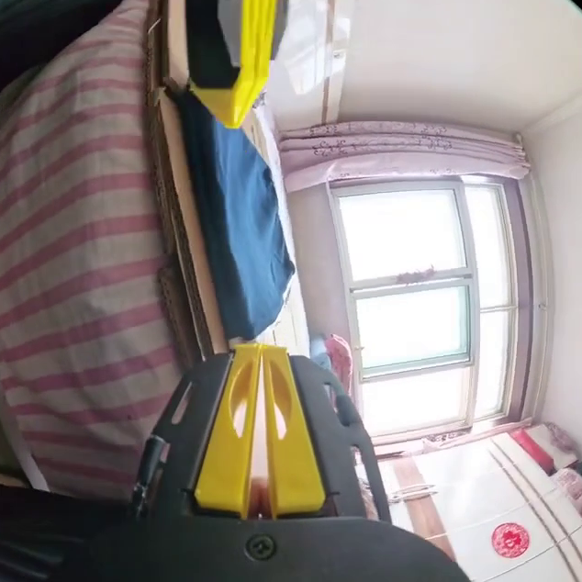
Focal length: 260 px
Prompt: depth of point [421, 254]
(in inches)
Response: In camera coordinates, point [421, 254] has a depth of 104.3 in.

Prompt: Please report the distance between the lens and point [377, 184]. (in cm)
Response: From where the picture was taken, point [377, 184] is about 254.4 cm away.

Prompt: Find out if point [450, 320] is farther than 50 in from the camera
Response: yes

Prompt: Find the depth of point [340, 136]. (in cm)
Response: The depth of point [340, 136] is 220.1 cm.

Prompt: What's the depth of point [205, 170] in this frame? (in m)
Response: Point [205, 170] sits 0.222 m from the camera.

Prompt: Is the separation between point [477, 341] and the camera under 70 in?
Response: no

